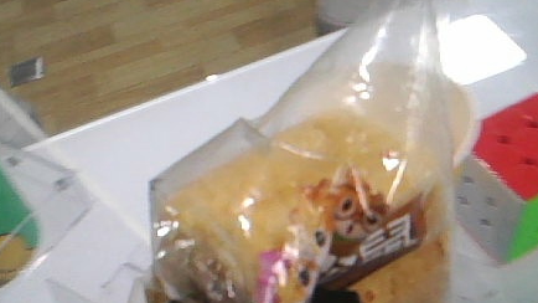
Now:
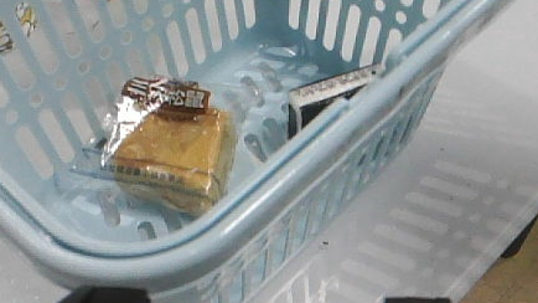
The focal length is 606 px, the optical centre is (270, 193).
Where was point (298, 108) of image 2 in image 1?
out of view
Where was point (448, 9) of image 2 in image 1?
out of view
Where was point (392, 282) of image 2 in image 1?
out of view
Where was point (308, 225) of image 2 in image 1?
out of view
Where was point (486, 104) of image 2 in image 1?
out of view
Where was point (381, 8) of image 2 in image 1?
out of view
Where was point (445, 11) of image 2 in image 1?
out of view
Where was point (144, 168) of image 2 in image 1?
out of view
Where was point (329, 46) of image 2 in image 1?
out of view
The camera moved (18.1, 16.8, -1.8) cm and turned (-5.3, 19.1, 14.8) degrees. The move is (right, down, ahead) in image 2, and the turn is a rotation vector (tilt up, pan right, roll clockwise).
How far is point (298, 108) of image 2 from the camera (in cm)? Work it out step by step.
Same point in image 1: out of view, so can't triangulate
Estimated depth ≈ 42.6 cm
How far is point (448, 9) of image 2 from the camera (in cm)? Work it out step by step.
Same point in image 1: out of view, so can't triangulate
Estimated depth ≈ 29.4 cm
